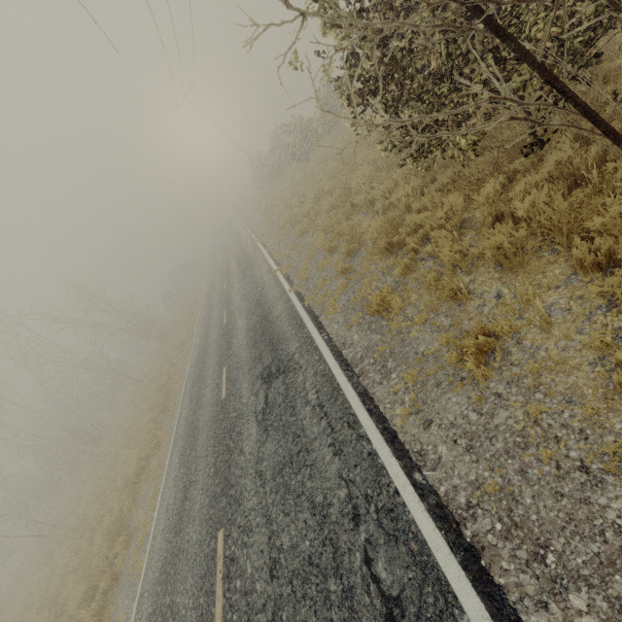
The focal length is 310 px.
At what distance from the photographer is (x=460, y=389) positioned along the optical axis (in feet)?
12.9

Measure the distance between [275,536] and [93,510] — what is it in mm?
16489

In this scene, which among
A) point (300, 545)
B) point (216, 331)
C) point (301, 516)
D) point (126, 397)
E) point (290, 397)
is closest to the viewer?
point (300, 545)

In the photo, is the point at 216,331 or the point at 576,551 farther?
the point at 216,331

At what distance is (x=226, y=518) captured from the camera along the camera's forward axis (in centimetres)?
590

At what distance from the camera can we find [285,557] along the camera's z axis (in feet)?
14.2

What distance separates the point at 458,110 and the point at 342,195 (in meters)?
8.06

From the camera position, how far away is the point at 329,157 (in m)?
16.5

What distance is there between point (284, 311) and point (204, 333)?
946 centimetres

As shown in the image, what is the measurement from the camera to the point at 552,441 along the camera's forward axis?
9.63ft

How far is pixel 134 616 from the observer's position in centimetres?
686

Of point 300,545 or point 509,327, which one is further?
point 300,545

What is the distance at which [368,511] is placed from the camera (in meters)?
3.80

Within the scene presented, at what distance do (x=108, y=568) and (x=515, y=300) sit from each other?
12.6 metres

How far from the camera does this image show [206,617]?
4871 millimetres

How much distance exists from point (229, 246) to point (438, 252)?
96.6 ft

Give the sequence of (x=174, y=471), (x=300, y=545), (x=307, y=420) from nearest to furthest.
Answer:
(x=300, y=545) < (x=307, y=420) < (x=174, y=471)

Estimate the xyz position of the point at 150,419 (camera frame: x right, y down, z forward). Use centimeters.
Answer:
(-891, 600, 1722)

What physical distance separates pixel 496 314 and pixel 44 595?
21.8 metres

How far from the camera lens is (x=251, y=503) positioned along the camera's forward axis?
5.58m

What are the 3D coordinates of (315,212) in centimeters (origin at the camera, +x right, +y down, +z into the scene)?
(19, -426, 1344)

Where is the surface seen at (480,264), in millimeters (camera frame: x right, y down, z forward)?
(2626, -715, 4816)

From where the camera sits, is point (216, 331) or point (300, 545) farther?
point (216, 331)
